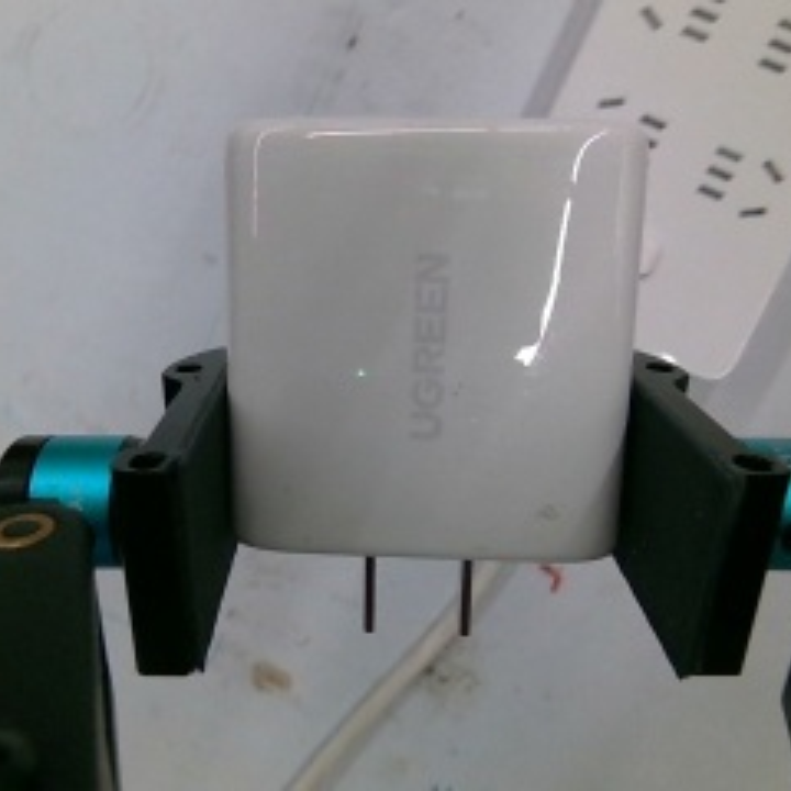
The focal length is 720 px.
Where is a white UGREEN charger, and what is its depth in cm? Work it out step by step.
Position in the image: (436, 235)
Edge pixels: (436, 123), (436, 555)
Span in the image = 555 - 123 = 432 px
Real span ≈ 5.6 cm
Depth = focal length * real span / span in the image = 720 * 5.6 / 432 = 9.3 cm
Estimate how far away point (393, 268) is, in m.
0.091
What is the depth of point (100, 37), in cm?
27.5
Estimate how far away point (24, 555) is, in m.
0.067
